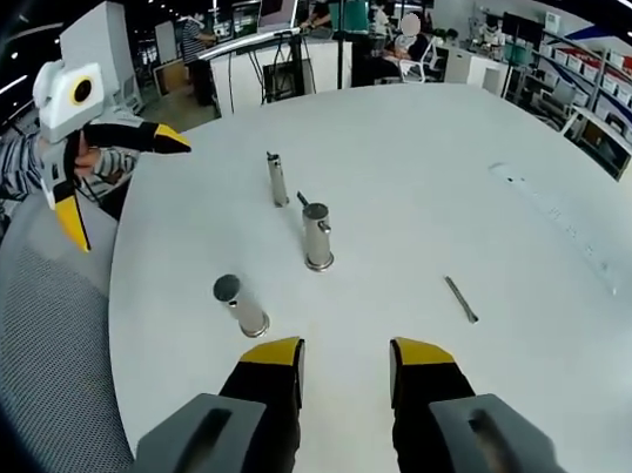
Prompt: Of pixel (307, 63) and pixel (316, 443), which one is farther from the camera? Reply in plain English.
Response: Looking at pixel (316, 443) and pixel (307, 63), the one further back is pixel (307, 63).

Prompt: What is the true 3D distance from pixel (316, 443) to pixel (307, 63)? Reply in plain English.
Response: Going straight from pixel (316, 443) to pixel (307, 63) covers 84.9 inches.

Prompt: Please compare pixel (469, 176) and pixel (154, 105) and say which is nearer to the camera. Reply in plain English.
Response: In the depth comparison of pixel (469, 176) and pixel (154, 105), the closer one is pixel (469, 176).

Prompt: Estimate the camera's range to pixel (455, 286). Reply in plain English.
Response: From the viewpoint of this photo, pixel (455, 286) is 7.9 inches away.

